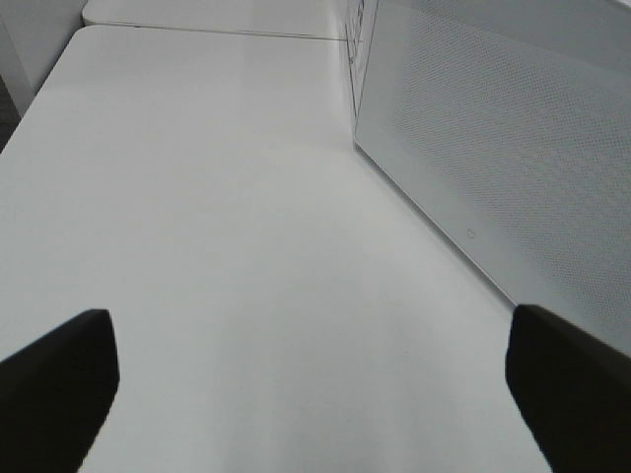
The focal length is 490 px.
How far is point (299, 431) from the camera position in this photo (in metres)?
0.325

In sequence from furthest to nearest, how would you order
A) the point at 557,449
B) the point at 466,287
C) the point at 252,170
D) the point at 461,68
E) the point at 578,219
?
1. the point at 252,170
2. the point at 466,287
3. the point at 461,68
4. the point at 578,219
5. the point at 557,449

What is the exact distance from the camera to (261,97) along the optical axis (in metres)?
0.574

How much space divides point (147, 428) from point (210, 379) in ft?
0.161

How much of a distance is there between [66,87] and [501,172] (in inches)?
19.11

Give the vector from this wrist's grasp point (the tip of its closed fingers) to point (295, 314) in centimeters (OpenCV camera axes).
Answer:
(-1.4, 4.7, 26.3)

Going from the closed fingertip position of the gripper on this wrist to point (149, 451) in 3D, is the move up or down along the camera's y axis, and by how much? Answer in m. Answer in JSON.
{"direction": "down", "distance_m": 0.118}

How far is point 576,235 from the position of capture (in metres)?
0.313

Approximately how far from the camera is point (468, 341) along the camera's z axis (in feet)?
1.241

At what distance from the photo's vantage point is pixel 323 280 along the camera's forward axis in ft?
1.338

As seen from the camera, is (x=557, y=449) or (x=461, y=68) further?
(x=461, y=68)

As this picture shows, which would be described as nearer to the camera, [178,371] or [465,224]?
[178,371]

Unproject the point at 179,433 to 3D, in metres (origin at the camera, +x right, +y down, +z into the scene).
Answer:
(-0.087, 0.142, 0.319)

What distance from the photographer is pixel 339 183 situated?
0.486 meters

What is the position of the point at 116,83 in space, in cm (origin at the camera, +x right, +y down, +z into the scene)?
(-23.1, -15.5, 57.5)

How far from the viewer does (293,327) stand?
0.376 metres

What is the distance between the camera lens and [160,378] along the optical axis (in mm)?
343

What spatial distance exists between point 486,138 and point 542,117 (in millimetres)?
52

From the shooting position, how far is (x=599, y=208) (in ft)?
0.957

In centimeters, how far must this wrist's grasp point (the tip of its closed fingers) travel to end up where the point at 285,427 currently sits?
23.3

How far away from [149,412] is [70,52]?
0.480m

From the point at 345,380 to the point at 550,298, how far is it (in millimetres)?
158

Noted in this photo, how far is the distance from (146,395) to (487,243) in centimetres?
28.1

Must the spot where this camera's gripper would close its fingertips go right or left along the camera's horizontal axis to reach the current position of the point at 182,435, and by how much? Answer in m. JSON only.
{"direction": "left", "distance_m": 0.085}

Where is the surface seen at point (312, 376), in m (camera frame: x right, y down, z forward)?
(-0.001, 0.116, 0.350)

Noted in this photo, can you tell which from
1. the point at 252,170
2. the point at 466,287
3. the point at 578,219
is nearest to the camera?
the point at 578,219

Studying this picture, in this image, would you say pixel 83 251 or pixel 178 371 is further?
pixel 83 251
